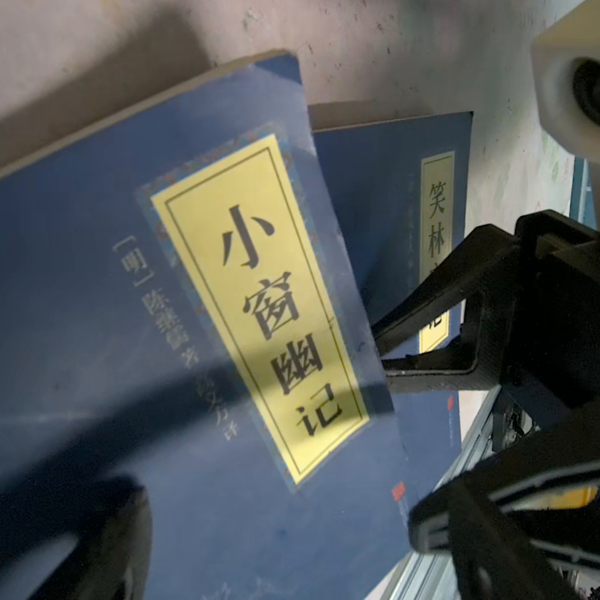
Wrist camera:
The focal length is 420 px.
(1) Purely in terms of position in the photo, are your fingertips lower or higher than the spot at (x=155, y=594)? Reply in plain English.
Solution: The fingertips are higher in the photo.
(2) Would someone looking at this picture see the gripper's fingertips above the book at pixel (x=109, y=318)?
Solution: No.
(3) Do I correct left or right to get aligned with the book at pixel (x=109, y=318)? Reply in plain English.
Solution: Compared with the jaws, the book at pixel (x=109, y=318) is off to the left.
